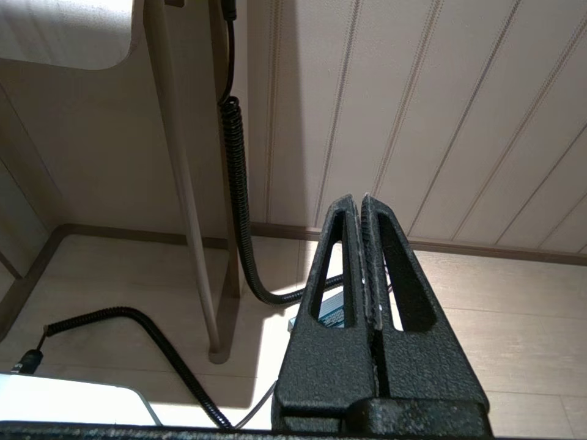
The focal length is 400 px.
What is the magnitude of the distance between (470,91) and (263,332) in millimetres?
709

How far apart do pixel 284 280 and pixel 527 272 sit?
2.363ft

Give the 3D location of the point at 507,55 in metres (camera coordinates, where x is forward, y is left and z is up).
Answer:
(0.673, -0.384, 0.296)

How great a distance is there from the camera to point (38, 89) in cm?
77.4

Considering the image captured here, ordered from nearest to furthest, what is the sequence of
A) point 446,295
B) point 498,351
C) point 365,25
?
point 365,25, point 498,351, point 446,295

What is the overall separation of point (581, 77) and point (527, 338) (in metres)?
0.660

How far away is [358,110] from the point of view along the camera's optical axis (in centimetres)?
79.0

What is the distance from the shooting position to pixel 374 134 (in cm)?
83.8

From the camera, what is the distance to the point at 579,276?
3.658 ft

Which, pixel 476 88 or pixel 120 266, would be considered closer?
pixel 476 88

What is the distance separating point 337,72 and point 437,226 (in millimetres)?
576

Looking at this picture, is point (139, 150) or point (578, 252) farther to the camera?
point (578, 252)

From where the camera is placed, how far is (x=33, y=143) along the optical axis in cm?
88.6

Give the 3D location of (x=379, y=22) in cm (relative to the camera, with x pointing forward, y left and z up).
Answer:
(64.1, -14.3, 32.9)

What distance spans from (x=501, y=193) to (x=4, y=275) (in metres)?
1.261

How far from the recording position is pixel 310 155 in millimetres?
901

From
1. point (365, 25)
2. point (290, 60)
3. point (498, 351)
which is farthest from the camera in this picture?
point (498, 351)

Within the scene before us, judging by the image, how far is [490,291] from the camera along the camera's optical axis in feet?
3.513

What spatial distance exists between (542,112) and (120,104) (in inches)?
33.20

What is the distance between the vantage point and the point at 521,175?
910 millimetres

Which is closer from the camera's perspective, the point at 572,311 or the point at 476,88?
the point at 476,88

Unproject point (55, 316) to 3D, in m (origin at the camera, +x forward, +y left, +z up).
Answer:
(0.971, 0.560, -0.229)

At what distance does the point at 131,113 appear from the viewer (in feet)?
2.645
